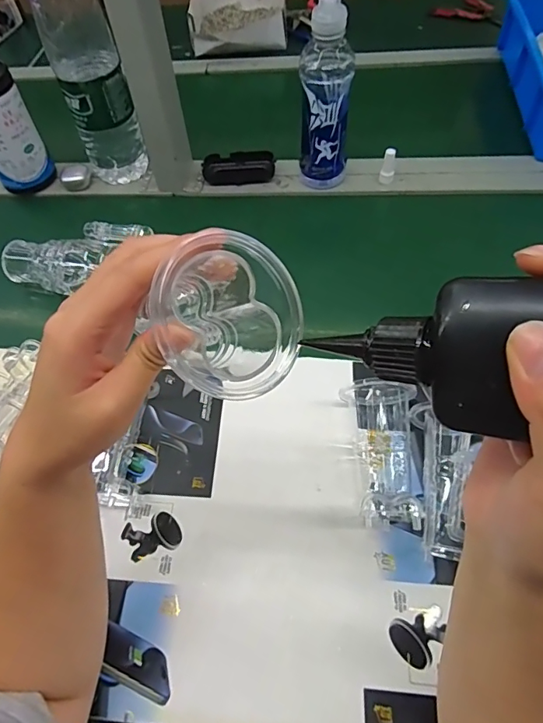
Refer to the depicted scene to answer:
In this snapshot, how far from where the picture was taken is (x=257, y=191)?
0.72 meters

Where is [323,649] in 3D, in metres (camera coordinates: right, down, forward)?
(0.041, 0.230, 0.381)

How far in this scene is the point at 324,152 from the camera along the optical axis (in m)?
0.66

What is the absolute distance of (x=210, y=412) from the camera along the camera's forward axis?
495 mm

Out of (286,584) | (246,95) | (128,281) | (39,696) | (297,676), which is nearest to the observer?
(128,281)

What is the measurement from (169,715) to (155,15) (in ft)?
2.35

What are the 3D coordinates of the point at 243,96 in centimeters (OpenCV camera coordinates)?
(-6.1, -57.5, 100.4)

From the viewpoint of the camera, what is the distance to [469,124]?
97.0cm

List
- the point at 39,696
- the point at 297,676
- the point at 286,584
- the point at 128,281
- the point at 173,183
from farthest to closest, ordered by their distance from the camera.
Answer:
the point at 173,183 > the point at 286,584 > the point at 297,676 > the point at 39,696 > the point at 128,281

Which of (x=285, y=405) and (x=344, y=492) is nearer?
(x=344, y=492)

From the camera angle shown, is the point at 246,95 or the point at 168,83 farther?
the point at 246,95

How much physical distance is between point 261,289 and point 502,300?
98 mm

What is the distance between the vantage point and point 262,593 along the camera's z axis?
405 millimetres

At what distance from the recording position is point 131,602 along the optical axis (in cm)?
40.4

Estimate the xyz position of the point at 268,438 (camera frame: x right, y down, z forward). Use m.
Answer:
(-0.003, 0.078, 0.478)

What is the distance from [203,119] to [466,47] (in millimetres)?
551

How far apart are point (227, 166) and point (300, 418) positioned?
0.44 metres

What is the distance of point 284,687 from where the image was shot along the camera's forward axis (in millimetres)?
366

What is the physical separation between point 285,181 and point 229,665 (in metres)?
0.62

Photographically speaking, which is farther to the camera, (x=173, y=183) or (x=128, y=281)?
(x=173, y=183)

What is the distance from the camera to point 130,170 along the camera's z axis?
0.74m

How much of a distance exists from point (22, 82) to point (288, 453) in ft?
3.32

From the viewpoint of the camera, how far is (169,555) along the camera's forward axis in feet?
1.39
